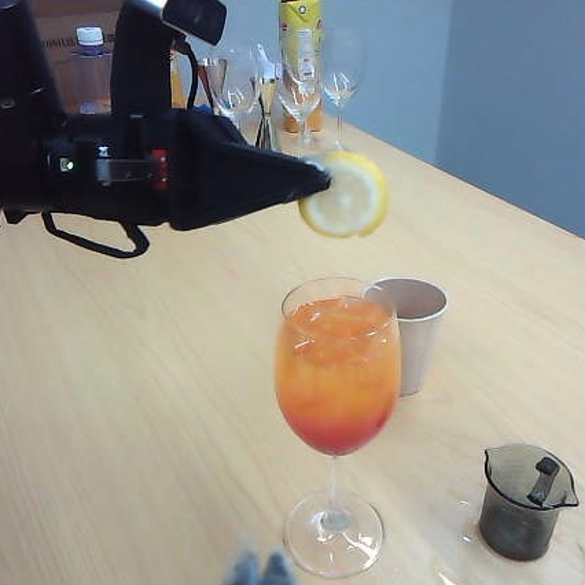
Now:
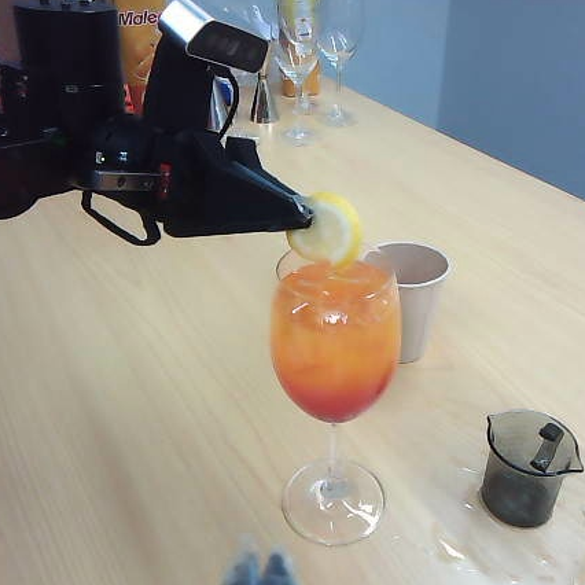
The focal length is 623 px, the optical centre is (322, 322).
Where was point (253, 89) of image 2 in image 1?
[257, 123]
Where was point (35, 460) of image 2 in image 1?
[39, 490]
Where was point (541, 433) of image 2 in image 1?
[538, 467]
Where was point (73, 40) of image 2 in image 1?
moved
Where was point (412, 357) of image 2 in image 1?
[412, 390]
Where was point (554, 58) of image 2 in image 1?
[549, 96]
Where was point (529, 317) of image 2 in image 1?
[525, 352]
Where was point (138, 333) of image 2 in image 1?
[142, 364]
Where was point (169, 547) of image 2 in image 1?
[171, 578]
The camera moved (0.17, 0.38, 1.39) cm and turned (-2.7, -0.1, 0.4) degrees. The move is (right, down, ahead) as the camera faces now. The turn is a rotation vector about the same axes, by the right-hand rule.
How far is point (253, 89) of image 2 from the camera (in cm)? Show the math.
In image 1: (257, 123)
Lens distortion: small
Corrected for the turn = (257, 123) rotated by (2.7, 0.1, -0.4) degrees = (256, 91)
Parallax in x = 256 - 253 = 3 px, too small to triangulate
Depth by eye: about 111.3 cm
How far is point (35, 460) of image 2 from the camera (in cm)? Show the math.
In image 1: (39, 490)
Lens distortion: small
Corrected for the turn = (39, 490) rotated by (2.7, 0.1, -0.4) degrees = (45, 461)
Parallax in x = 45 - 35 = 10 px
Pixels from centre = 45 - 322 = -277 px
Depth = (focal length * move right - pixels from centre * move ahead) / parallax = (623 * 0.17 - (-277) * 1.39) / 10 = (105.91 - (-385.03)) / 10 = 490.94 / 10 = 49.1 cm
